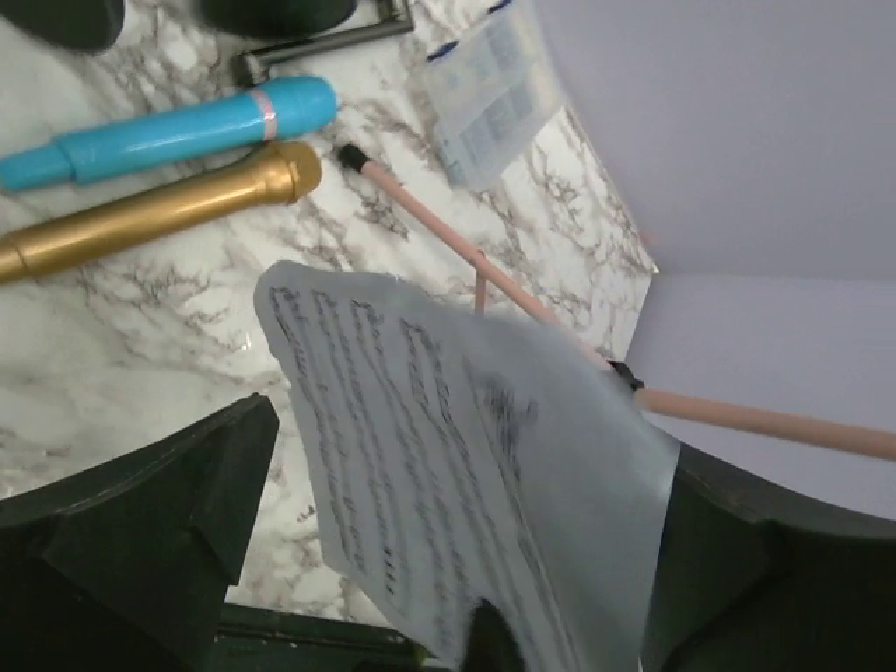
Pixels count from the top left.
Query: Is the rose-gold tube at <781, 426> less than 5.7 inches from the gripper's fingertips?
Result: no
